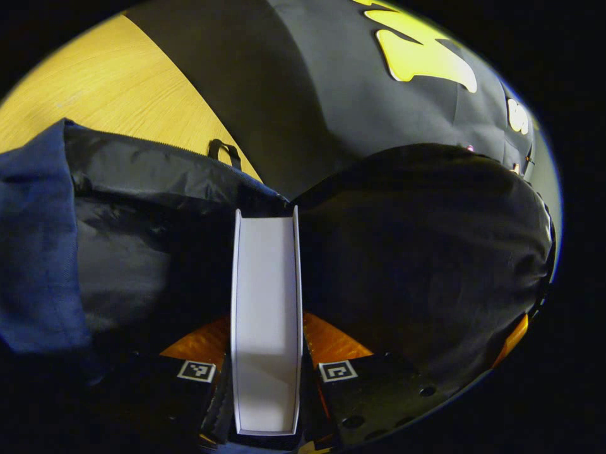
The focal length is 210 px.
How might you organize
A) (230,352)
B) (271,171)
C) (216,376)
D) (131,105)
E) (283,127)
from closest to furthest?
(216,376), (230,352), (131,105), (283,127), (271,171)

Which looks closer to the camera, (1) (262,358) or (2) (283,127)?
(1) (262,358)

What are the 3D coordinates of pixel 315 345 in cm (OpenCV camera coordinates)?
(1.0, 7.1, 9.1)

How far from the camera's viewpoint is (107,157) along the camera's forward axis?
0.06 m

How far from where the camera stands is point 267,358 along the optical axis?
0.281 ft

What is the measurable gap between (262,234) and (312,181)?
1.273 ft

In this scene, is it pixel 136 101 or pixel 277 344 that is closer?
pixel 277 344

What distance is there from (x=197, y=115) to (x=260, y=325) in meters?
0.33

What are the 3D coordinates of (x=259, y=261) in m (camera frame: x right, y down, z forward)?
(-0.025, 0.023, 0.115)

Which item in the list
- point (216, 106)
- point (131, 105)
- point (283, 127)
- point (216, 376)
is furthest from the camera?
point (283, 127)

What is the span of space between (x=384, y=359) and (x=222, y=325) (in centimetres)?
9.8

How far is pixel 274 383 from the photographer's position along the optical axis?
77 millimetres

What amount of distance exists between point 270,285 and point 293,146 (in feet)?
1.19

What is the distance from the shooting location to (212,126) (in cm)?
27.7

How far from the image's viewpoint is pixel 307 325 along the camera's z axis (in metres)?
0.11

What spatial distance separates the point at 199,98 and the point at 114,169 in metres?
0.28

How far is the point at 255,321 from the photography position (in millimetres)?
97

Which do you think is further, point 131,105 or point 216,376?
point 131,105

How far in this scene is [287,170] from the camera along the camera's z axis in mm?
451

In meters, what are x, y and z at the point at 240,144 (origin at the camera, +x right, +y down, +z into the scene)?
(-0.121, -0.194, 0.370)

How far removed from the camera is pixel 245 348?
0.09 meters

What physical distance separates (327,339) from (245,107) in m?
0.38

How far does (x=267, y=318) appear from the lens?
0.323 ft
